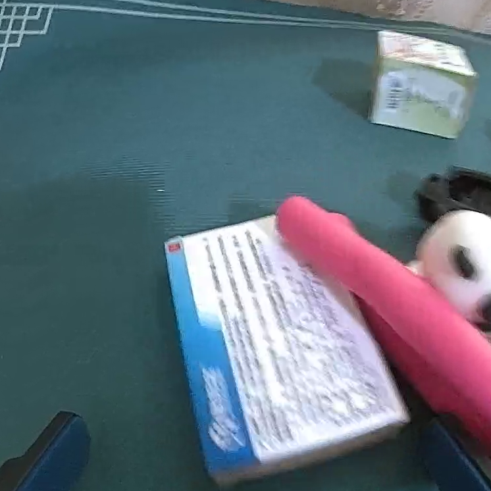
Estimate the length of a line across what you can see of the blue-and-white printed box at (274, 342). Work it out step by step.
True size ≈ 5.2 cm
Edges: (185, 366), (359, 320)
Size in the image = √((359 - 185)² + (366 - 320)²) = 180 px
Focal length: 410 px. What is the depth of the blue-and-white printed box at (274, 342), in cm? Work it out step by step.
Depth = focal length · true size / size in the image = 410 · 5.2 / 180 = 11.8 cm
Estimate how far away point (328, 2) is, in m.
0.309
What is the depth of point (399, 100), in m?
0.191
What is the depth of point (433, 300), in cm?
9.9
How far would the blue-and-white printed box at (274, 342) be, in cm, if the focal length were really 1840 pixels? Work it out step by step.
Depth = focal length · true size / size in the image = 1840 · 5.2 / 180 = 53.2 cm
